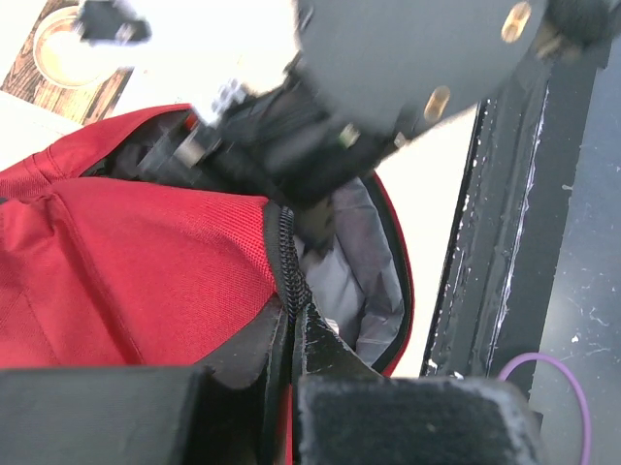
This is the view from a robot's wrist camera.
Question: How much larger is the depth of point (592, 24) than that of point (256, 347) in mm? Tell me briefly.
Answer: Around 47 millimeters deeper.

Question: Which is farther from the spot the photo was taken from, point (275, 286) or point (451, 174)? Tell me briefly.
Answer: Looks like point (451, 174).

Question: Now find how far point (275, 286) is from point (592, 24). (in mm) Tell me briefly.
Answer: Roughly 148 millimeters.

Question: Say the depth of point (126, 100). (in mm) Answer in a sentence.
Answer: Its depth is about 333 millimeters.

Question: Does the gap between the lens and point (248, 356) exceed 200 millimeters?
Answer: No

